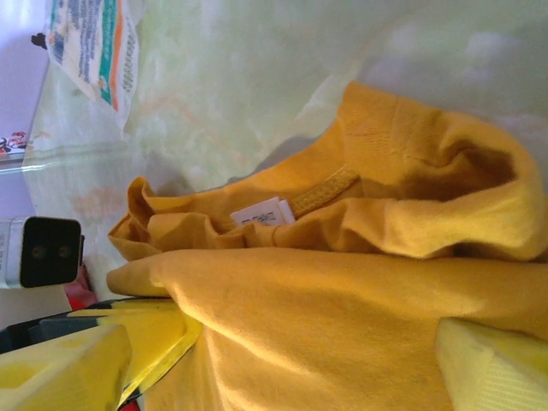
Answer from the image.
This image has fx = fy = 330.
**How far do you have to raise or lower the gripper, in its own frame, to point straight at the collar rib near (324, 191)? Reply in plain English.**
The up/down move of the end effector in its own frame that lines it up with the collar rib near (324, 191) is 1.0 inches up.

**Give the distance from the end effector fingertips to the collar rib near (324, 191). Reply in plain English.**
The gap between the jaw tips and the collar rib near (324, 191) is about 2.1 inches.

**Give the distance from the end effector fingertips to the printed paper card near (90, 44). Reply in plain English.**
The gap between the jaw tips and the printed paper card near (90, 44) is about 9.7 inches.

